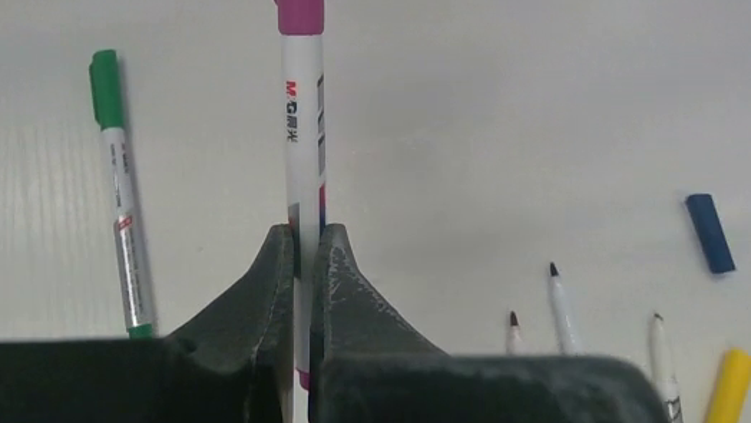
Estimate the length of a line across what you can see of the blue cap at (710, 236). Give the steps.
Real size ≈ 4.1 cm
Endpoints: (696, 194), (723, 273)
Size in the image = √((723 − 696)² + (273 − 194)²) = 83 px
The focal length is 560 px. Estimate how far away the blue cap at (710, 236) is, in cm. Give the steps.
Distance = focal length × real size ÷ size in the image = 560 × 4.1 ÷ 83 = 27.7 cm
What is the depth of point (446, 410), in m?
0.032
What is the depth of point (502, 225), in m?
0.282
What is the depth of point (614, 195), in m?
0.296
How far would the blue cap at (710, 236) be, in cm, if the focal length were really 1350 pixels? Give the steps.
Distance = focal length × real size ÷ size in the image = 1350 × 4.1 ÷ 83 = 66.7 cm
